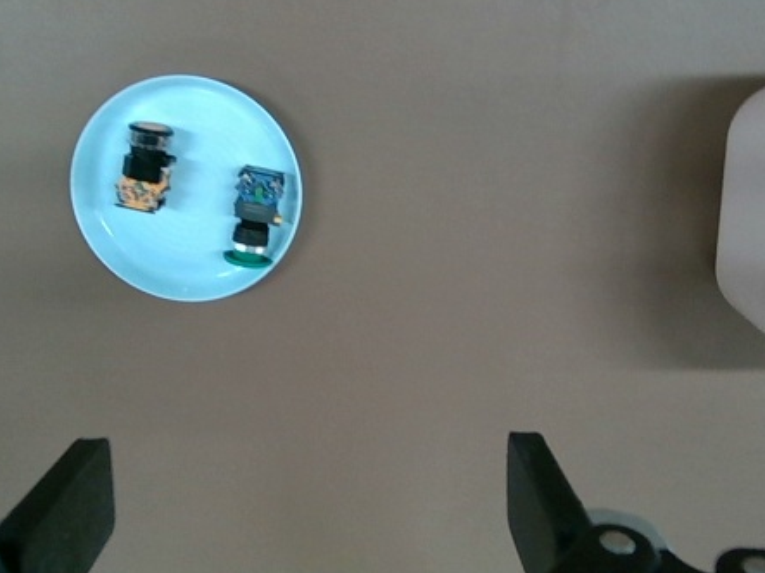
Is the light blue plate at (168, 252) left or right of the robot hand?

left

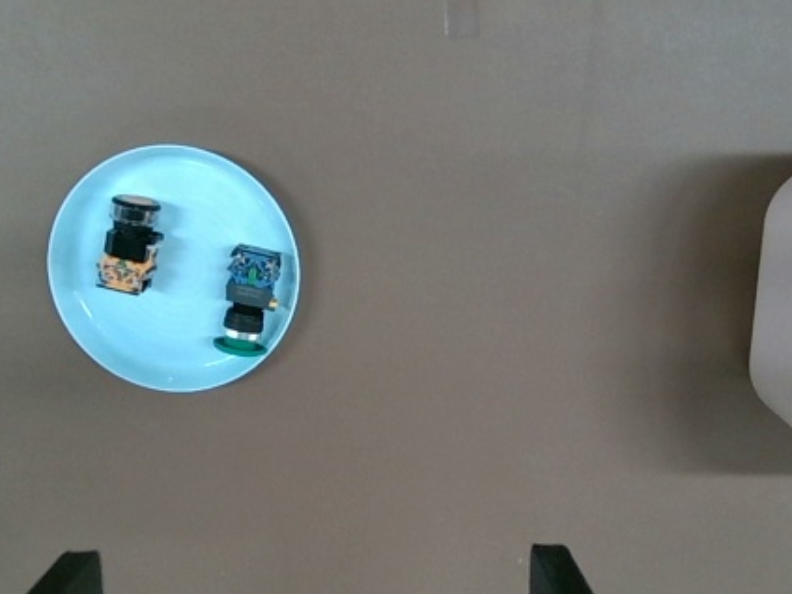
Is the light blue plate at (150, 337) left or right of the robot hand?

left

